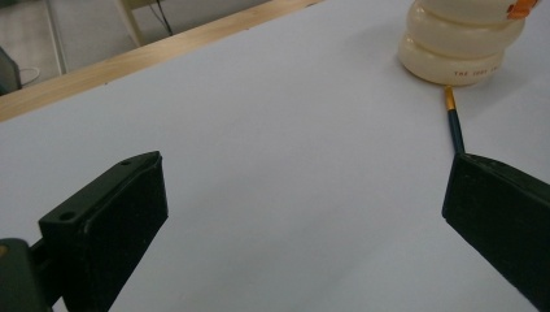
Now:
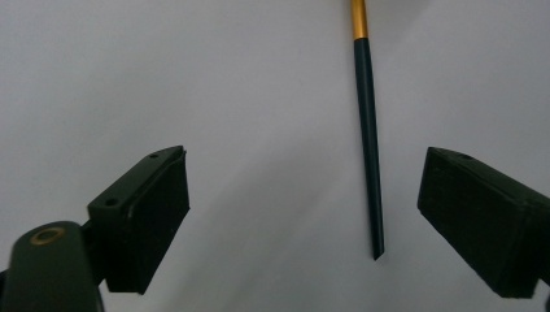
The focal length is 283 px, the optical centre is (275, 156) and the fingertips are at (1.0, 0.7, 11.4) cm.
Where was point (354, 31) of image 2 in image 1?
[447, 105]
